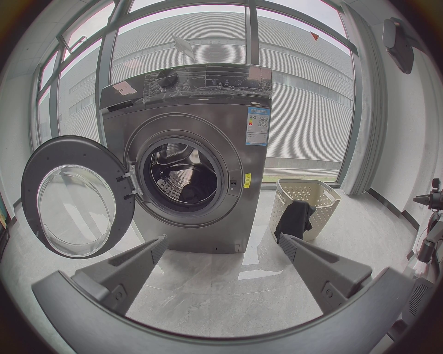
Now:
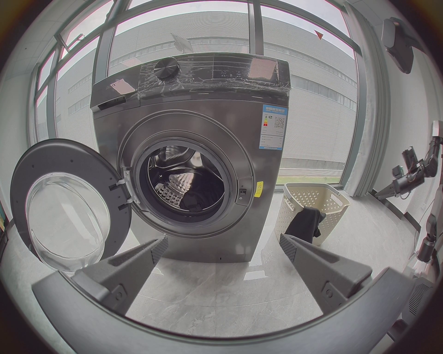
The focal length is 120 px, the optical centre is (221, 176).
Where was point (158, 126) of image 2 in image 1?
[160, 126]
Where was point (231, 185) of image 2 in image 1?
[223, 177]
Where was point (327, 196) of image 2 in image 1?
[320, 192]
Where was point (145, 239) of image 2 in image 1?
[146, 230]
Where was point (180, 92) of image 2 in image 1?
[179, 98]
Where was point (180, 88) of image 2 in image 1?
[178, 94]
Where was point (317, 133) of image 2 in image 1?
[312, 133]
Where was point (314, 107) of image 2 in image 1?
[309, 107]
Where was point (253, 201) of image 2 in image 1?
[243, 192]
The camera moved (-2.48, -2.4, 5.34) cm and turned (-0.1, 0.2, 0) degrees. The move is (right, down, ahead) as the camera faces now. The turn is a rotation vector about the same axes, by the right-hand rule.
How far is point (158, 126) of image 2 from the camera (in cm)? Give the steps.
Same point in image 1: (160, 126)
Lens distortion: too large to triangulate
Depth ≈ 28.0 cm
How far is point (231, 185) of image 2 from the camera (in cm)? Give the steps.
Same point in image 1: (223, 177)
Lens distortion: small
Without the rotation = (223, 177) rotated by (0.1, -0.2, 0) degrees = (223, 177)
Shift in x = 223 - 231 = -8 px, too small to triangulate
Depth ≈ 34.9 cm
